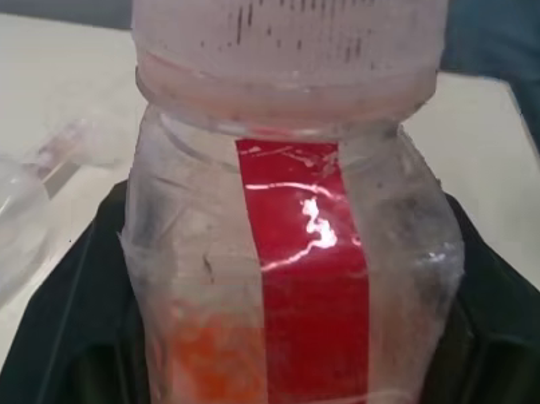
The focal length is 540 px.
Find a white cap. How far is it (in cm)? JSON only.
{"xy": [267, 35], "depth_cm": 5.6}
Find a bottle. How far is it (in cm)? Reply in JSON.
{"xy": [294, 242], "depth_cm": 5.8}
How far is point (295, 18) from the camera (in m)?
0.055
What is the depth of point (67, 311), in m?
0.062
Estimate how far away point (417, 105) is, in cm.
6.4
